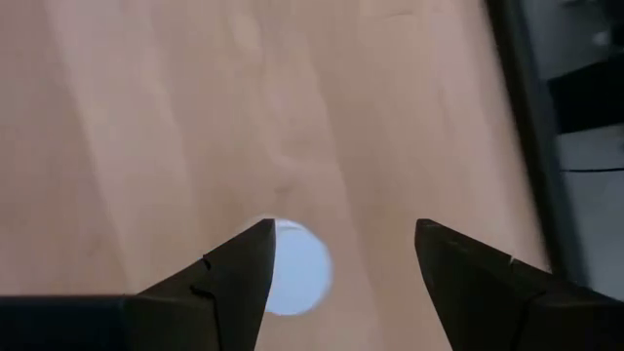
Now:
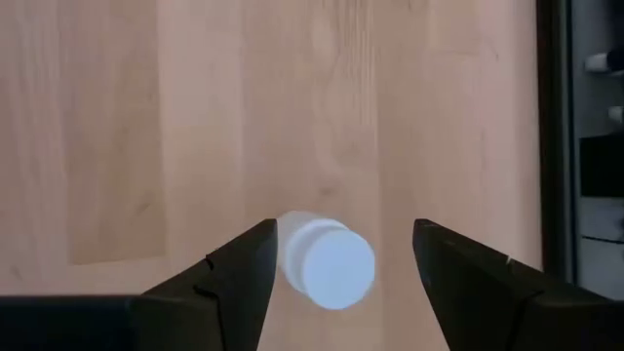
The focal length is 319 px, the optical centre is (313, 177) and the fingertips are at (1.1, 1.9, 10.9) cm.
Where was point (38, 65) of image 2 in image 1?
out of view
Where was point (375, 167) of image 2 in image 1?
[332, 155]
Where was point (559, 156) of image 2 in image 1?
[528, 101]
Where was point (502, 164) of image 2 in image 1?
[469, 122]
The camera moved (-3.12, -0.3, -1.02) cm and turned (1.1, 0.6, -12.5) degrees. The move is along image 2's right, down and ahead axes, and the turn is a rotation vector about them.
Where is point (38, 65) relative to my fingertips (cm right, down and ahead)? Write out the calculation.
Same point in image 1: out of view, so can't triangulate
Estimated depth ≈ 16.3 cm
Right of the camera ≈ -14.3 cm
Down from the camera ≈ -5.8 cm
From the fingertips = (right, down, depth) - fingertips = (-14.3, -5.8, 16.3) - (1.1, 1.9, 10.9) = (-15.4, -7.7, 5.4) cm
Between the fingers? no
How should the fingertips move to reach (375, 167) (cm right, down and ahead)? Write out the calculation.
Same point in image 1: (332, 155)
Lens distortion: small
Without the rotation = (332, 155) rotated by (-1.1, -0.6, 12.5) degrees = (332, 165)
Shift in x = 332 - 375 = -43 px
Pixels from centre = 332 - 313 = 19 px
Depth = (focal length × move right - pixels from centre × move ahead) / shift = (319 × (-3.12) - 19 × (-1.02)) / (-43) = (-995.28 - (-19.38)) / (-43) = -975.9 / (-43) = 22.7 cm
Right of the camera = (x - centre x) × depth / focal length = (375 - 313) × 22.7 / 319 = 4.4 cm
Down from the camera = (y - centre y) × depth / focal length = (167 - 177) × 22.7 / 319 = -0.7 cm
From the fingertips = (right, down, depth) - fingertips = (4.4, -0.7, 22.7) - (1.1, 1.9, 10.9) = (3.3, -2.6, 11.8) cm
Between the fingers? no
